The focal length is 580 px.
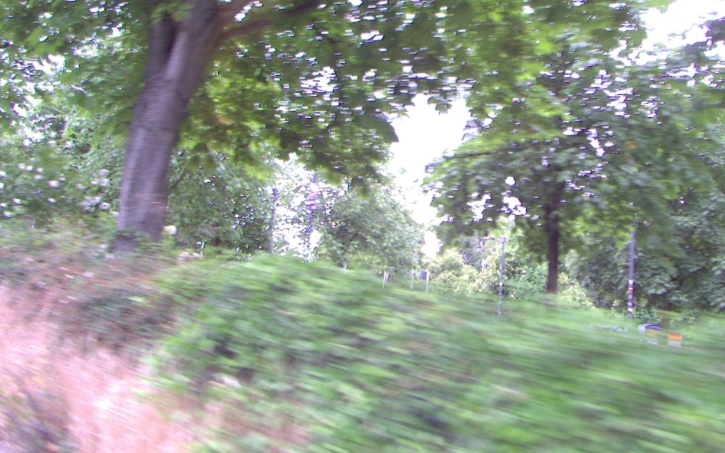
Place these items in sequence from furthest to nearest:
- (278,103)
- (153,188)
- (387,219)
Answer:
1. (387,219)
2. (278,103)
3. (153,188)

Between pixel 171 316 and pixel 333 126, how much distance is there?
16.7 ft

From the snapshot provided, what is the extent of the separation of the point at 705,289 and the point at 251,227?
18843mm

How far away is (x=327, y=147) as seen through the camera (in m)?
8.43

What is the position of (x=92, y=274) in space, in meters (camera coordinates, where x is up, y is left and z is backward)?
(-0.32, 1.77, -4.05)

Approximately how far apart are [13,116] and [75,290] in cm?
744

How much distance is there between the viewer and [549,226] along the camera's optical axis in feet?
34.2

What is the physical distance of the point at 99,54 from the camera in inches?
234

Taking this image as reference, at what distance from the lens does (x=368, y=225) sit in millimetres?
22003

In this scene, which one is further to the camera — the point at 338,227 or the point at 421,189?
the point at 338,227

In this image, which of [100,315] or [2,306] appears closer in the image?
[100,315]

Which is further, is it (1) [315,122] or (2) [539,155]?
(2) [539,155]

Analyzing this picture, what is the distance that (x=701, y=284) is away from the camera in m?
20.0

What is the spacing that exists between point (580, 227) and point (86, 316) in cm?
1123

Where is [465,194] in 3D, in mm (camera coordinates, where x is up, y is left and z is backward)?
(546, -1835, -10308)

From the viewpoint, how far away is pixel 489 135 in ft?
25.9

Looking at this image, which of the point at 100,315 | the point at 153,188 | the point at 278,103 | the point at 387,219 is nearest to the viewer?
the point at 100,315

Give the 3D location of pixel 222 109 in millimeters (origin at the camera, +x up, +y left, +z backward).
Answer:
(1650, 2050, -9026)

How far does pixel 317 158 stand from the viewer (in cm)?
828

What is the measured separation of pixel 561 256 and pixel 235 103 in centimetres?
709

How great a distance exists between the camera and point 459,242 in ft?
38.0

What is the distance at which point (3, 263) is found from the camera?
4564mm

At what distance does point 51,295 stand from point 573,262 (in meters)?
20.9
